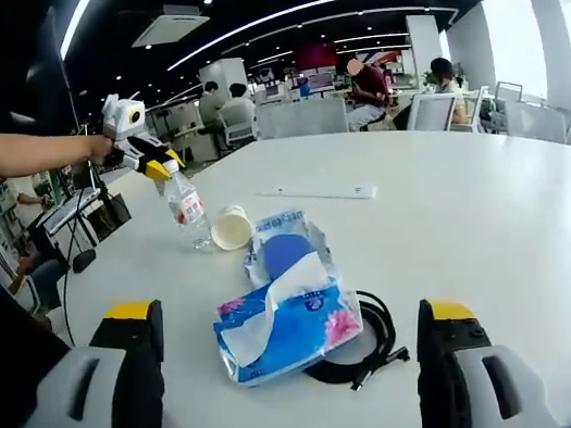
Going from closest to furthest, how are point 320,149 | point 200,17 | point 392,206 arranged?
point 392,206
point 320,149
point 200,17

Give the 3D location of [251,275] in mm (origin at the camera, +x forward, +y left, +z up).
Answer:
(337, 51, -93)

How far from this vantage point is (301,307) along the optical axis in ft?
0.716

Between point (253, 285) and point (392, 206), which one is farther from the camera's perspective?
point (392, 206)

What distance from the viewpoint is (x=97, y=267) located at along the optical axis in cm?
45.4

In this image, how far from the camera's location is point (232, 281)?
1.148 ft

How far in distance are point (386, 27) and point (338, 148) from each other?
562.2 cm

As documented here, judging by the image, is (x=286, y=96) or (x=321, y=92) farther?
(x=286, y=96)

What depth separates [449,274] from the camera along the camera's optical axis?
250 millimetres

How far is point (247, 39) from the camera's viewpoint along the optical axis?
4226mm

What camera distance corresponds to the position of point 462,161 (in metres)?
0.525

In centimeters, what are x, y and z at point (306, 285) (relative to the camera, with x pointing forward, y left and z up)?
(20.9, -1.9, -6.7)

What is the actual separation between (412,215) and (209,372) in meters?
0.410

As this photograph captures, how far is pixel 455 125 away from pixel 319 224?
165.7 cm

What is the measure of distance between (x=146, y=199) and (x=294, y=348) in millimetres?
2293

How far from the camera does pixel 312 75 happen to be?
295.8cm

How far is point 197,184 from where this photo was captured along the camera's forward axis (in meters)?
0.826

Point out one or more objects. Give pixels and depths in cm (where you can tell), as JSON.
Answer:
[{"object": "blue tissue pack", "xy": [287, 329], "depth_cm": 20.7}, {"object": "coiled black cable", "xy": [374, 340]}, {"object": "paper cup", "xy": [228, 227], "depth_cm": 40.6}, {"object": "clear ruler", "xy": [314, 192]}]
